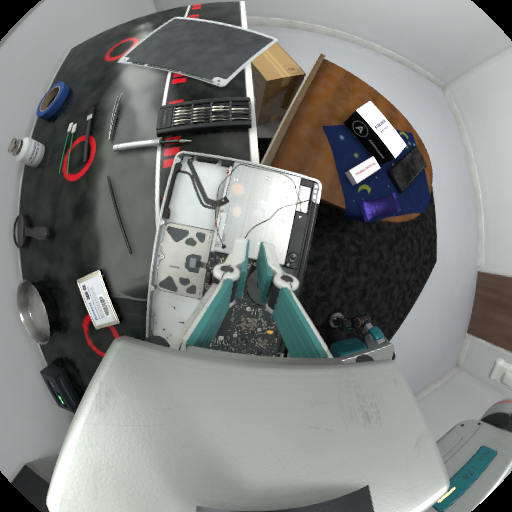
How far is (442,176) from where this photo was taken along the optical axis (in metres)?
1.157

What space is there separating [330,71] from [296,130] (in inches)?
14.62

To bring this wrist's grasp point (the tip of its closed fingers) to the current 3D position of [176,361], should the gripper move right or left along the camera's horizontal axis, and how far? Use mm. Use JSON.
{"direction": "left", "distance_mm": 18}

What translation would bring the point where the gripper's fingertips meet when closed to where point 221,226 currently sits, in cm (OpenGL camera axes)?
(-4.6, 4.5, -10.4)

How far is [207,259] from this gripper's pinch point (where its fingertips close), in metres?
0.132

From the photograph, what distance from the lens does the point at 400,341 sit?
122.2 centimetres

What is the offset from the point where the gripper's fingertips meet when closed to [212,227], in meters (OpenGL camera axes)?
(-0.060, 0.045, -0.112)

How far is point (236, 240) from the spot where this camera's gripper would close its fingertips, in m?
0.022

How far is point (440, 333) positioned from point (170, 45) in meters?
2.589

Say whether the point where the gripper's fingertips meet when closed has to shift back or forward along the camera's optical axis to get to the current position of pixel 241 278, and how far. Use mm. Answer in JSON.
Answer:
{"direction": "back", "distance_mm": 40}

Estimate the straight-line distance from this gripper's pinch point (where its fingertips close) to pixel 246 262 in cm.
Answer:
3.2

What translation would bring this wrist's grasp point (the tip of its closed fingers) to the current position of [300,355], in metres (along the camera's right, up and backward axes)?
(0.025, -0.046, 0.082)

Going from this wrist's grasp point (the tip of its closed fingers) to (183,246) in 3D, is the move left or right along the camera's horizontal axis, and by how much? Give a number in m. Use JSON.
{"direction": "left", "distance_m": 0.103}

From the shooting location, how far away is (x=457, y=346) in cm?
137.2

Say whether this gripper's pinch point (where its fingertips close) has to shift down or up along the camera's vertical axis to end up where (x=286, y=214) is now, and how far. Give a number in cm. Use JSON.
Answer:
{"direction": "up", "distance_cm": 6.3}

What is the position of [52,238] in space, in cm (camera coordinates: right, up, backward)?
(-42.1, 3.6, -26.3)

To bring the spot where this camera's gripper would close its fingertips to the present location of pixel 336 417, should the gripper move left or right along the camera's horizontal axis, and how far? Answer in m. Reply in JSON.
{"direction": "right", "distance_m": 0.022}

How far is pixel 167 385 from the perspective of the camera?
0.037 meters

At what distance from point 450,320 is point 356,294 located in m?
1.435

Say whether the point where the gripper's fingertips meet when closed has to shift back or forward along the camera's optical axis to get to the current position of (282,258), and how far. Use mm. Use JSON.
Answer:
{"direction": "forward", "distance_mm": 116}
